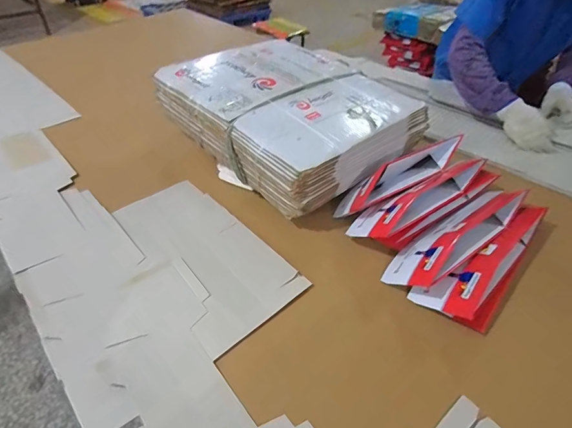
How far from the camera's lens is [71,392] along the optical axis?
47.6 cm

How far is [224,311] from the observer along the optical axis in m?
0.58

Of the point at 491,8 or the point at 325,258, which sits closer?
the point at 325,258

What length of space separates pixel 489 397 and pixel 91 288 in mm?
728

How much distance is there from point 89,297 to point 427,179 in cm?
66.4

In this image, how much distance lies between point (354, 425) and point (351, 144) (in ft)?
1.59

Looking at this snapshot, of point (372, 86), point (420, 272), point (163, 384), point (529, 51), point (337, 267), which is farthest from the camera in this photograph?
point (529, 51)

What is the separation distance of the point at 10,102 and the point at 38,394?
1.15m

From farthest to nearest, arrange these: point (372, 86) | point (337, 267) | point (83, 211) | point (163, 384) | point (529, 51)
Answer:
point (529, 51), point (372, 86), point (83, 211), point (337, 267), point (163, 384)

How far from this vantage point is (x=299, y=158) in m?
0.67

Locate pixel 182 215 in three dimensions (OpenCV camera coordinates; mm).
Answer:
(-210, 3, 732)

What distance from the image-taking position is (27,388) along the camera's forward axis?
46.80 inches

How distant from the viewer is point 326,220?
74.9cm

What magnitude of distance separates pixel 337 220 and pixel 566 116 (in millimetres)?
794

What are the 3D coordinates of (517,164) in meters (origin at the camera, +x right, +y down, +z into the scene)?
(0.605, -0.131, 0.944)

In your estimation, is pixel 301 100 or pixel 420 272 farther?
pixel 301 100

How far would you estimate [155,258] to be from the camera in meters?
0.65

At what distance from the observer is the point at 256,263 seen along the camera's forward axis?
0.65 meters

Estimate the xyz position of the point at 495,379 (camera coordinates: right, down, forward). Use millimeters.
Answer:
(384, 305, 663)

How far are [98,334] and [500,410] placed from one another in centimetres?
68.0

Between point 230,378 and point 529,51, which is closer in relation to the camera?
point 230,378

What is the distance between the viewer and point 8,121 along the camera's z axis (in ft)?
5.09

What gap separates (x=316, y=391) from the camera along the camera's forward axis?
0.49m
